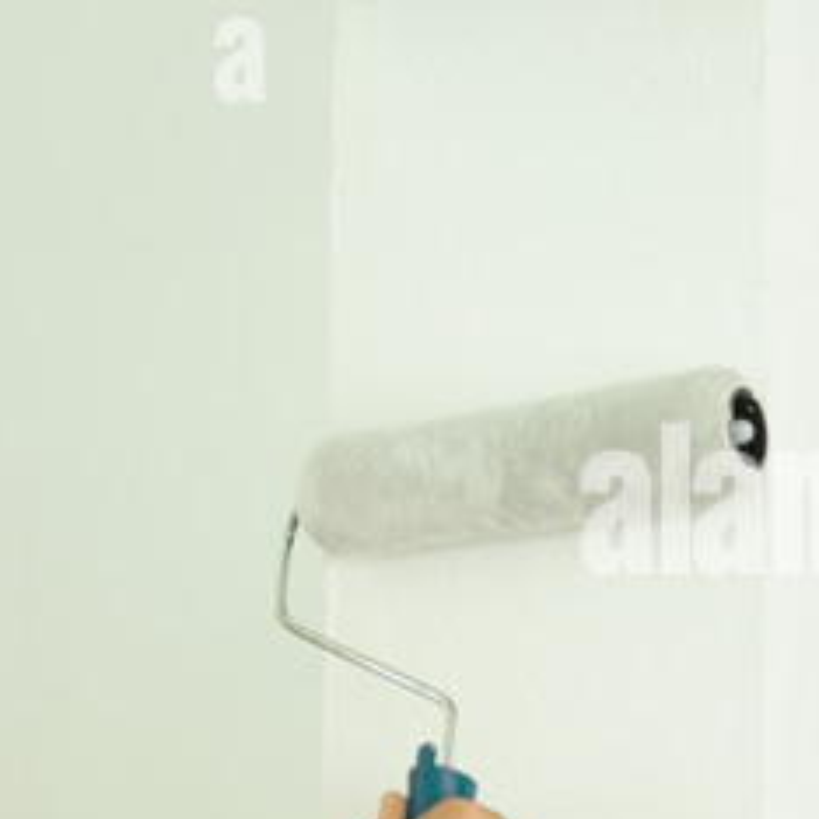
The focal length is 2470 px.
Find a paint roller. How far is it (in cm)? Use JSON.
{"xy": [495, 498], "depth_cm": 124.9}
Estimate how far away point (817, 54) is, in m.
1.275
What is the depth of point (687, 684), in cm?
123.2
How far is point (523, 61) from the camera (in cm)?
134.8
